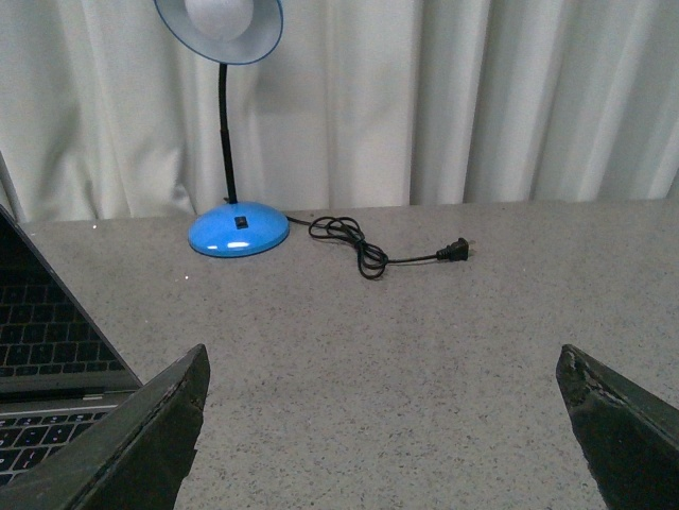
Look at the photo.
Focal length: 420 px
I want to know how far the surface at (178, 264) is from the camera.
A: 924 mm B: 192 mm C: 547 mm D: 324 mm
C
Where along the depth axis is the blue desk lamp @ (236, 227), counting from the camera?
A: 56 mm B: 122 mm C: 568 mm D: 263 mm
C
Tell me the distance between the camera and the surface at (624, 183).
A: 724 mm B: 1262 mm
A
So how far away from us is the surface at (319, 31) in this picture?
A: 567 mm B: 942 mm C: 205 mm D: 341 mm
A
